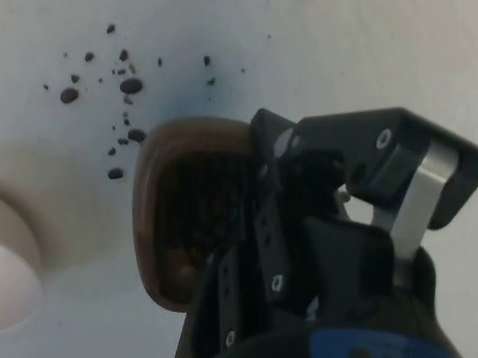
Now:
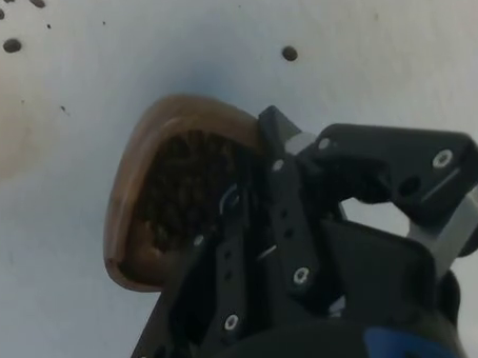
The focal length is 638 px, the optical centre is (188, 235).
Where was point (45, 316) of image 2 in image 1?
out of view
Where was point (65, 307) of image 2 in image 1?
out of view
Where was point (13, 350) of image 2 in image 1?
out of view
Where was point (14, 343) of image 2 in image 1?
out of view
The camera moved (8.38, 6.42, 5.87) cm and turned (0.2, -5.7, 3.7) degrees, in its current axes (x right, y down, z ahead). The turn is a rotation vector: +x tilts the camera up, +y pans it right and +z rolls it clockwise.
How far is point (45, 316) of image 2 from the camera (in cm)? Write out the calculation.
Match in image 1: out of view, so can't triangulate
Depth by eye ≈ 53.5 cm
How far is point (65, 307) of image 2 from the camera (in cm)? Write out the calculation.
Match in image 1: out of view, so can't triangulate
Depth by eye ≈ 52.5 cm
